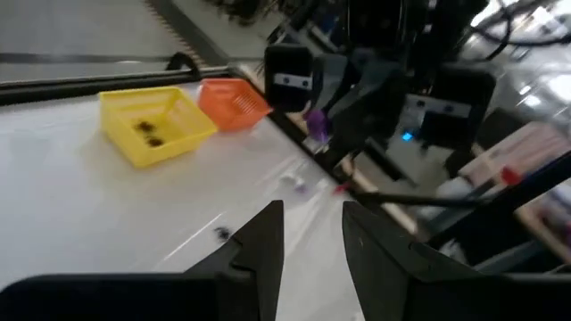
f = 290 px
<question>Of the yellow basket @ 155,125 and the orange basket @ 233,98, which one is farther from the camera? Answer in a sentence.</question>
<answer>Given the orange basket @ 233,98 and the yellow basket @ 155,125, the farther one from the lens is the orange basket.</answer>
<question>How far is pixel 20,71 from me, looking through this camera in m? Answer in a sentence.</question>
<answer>Pixel 20,71 is at a depth of 1.417 meters.</answer>
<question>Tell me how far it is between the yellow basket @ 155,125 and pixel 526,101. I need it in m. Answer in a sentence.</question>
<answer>The distance separating the yellow basket @ 155,125 and pixel 526,101 is roughly 3.577 meters.</answer>
